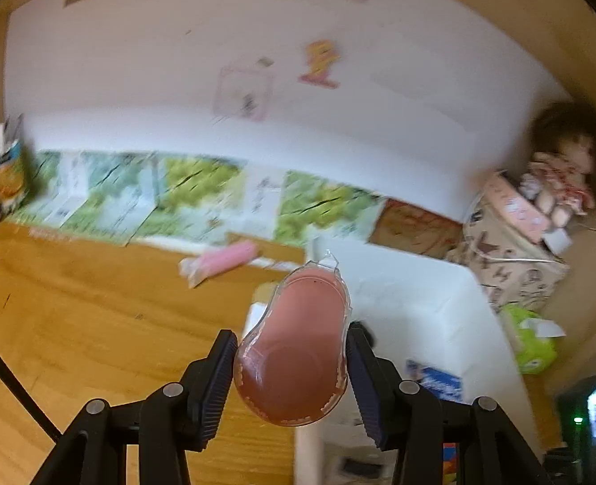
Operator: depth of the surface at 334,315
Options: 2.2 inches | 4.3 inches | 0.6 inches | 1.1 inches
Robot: 4.3 inches
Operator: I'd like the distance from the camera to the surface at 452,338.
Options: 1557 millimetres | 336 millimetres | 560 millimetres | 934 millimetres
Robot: 336 millimetres
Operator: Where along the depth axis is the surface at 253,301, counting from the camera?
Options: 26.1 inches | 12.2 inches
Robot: 12.2 inches
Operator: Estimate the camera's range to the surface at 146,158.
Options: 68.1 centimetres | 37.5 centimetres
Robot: 37.5 centimetres
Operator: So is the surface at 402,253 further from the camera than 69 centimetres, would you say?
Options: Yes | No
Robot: No
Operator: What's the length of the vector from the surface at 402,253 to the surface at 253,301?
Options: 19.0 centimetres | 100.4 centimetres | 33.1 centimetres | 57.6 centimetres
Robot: 19.0 centimetres
